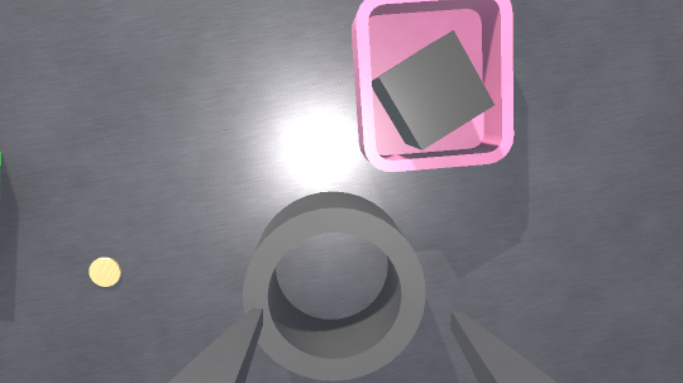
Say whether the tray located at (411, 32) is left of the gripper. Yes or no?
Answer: No
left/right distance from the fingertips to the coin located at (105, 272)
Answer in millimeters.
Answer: About 158 mm left, I think.
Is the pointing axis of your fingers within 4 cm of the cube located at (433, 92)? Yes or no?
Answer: No
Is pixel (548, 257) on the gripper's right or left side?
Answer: Right, that's it.
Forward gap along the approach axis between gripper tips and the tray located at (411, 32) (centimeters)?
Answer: 14.0 cm from the fingertips.
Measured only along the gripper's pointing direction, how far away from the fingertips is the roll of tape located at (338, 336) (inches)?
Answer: 4.6 in along the approach axis.
